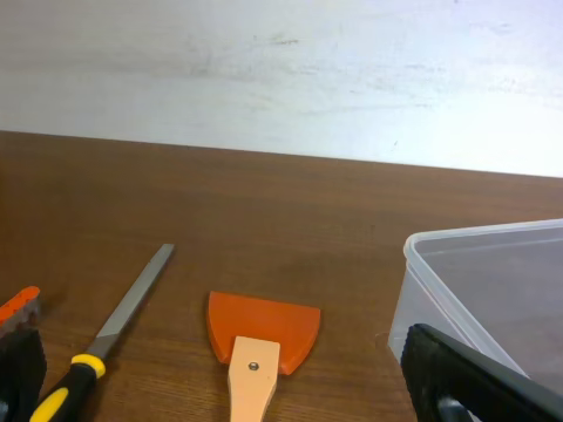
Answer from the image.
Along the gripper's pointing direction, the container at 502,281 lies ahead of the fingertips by 17.1 centimeters.
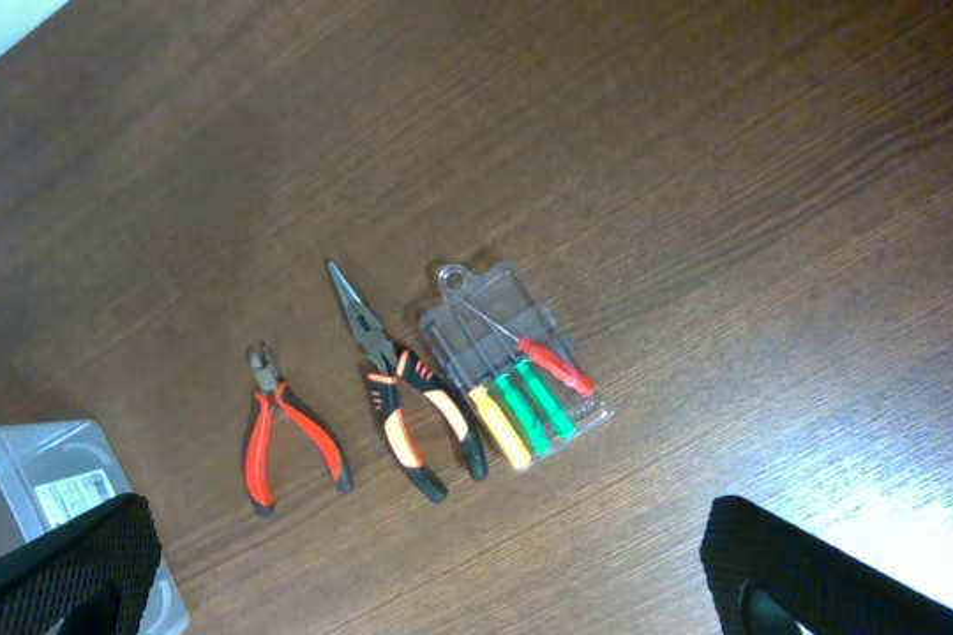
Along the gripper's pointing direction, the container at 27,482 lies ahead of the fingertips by 17.4 centimeters.
